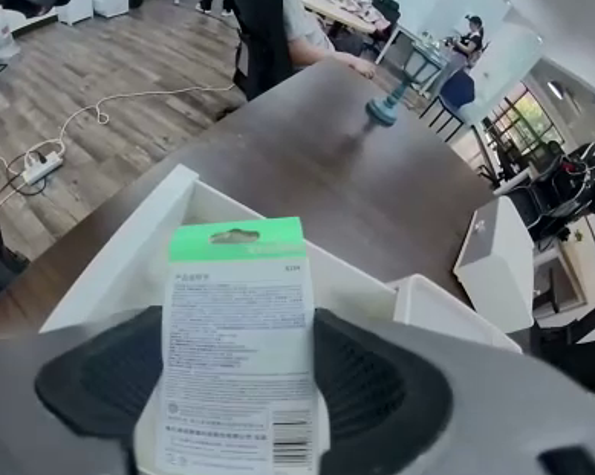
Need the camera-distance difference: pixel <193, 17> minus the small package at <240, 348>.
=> 163.1 centimeters
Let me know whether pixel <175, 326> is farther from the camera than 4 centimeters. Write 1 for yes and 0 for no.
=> 1
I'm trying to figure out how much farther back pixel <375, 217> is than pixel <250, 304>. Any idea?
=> 22.5 centimeters
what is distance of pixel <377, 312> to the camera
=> 20.3 centimeters
